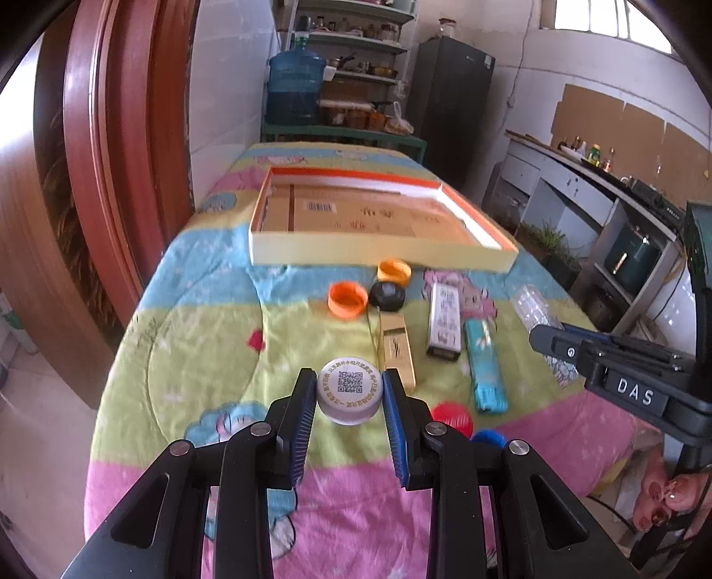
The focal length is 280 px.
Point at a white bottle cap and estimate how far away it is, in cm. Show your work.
Position in the image: (349, 390)
Opposite edges: (349, 357), (349, 425)
Size in the image = 425 - 357 = 68 px
Physical size: about 3.0 cm
Depth = focal length * physical size / size in the image = 280 * 3.0 / 68 = 12.4 cm
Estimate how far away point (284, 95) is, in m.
0.962
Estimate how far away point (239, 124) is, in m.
0.543
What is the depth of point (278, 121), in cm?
103.7
